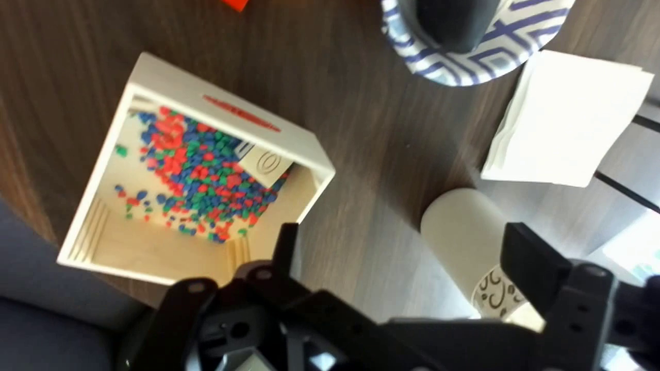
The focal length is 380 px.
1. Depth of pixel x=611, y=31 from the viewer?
about 32.8 centimeters
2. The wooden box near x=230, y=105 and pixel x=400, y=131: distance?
about 14.9 centimeters
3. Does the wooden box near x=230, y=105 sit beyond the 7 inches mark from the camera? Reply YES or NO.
YES
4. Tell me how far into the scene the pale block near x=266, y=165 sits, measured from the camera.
about 26.8 centimeters
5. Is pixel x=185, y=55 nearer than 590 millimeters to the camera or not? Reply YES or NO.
YES
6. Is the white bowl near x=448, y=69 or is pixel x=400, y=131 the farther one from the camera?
pixel x=400, y=131
